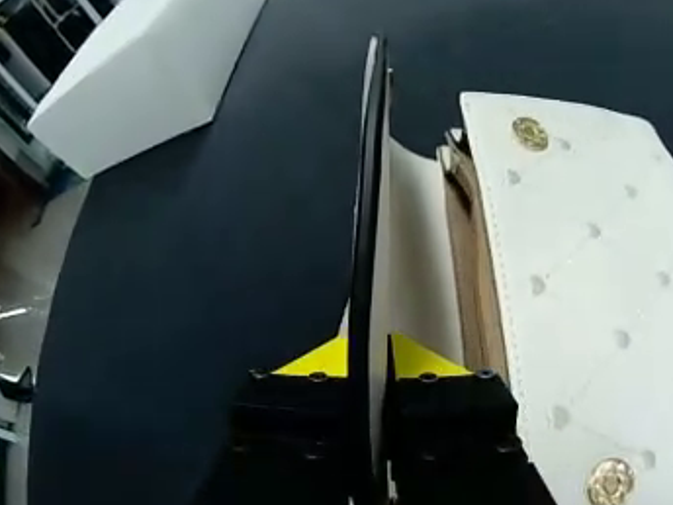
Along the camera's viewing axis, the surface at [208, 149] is 45.8 centimeters out.
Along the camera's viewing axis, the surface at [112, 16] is 61.1 centimeters out.
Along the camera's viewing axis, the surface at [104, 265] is 45.1 centimeters out.
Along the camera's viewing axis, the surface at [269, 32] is 56.0 centimeters out.
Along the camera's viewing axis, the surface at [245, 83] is 50.3 centimeters out.
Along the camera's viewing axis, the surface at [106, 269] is 44.3 centimeters out.
